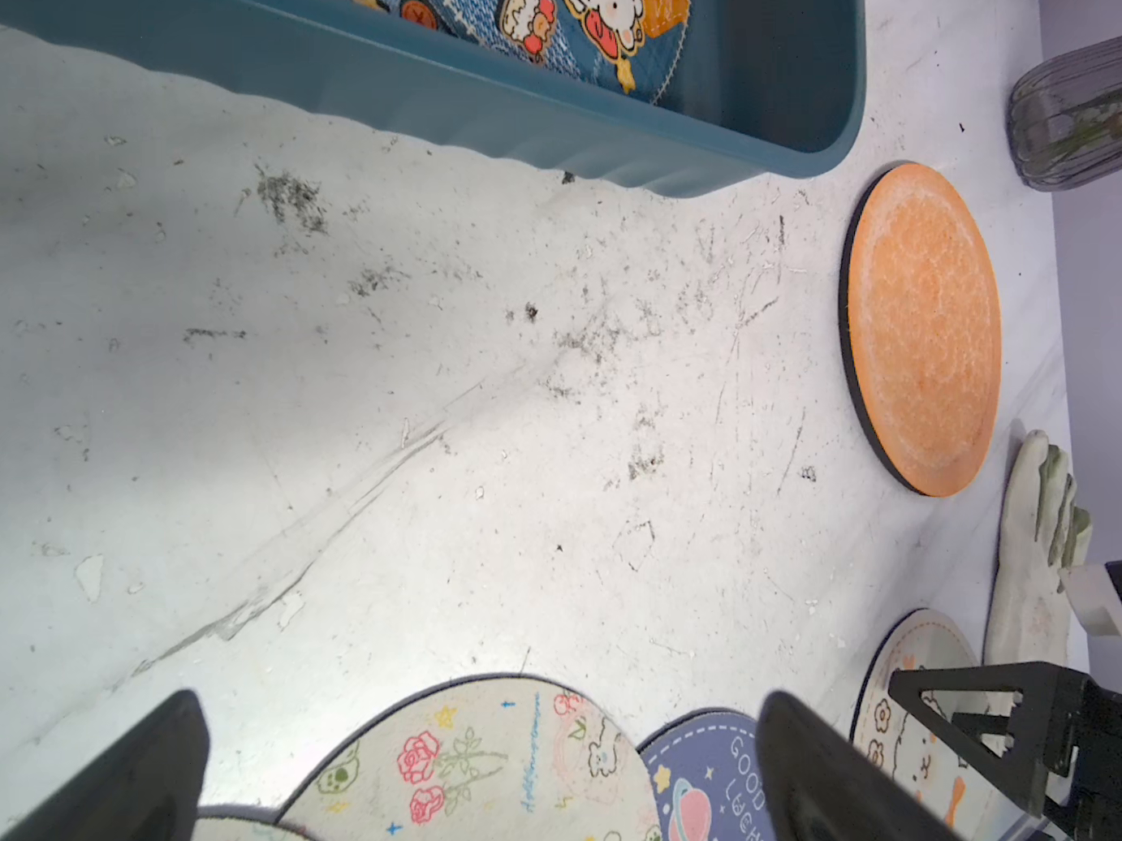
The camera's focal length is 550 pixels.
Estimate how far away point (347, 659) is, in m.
0.182
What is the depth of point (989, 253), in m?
0.441
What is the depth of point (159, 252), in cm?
16.1
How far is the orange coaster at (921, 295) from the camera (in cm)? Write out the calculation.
Real size: about 21.1 cm
Edge pixels: (918, 164), (924, 493)
Size in the image = sqrt((924 - 918)^2 + (493 - 164)^2) = 329 px
Distance = focal length * real size / size in the image = 550 * 21.1 / 329 = 35.3 cm
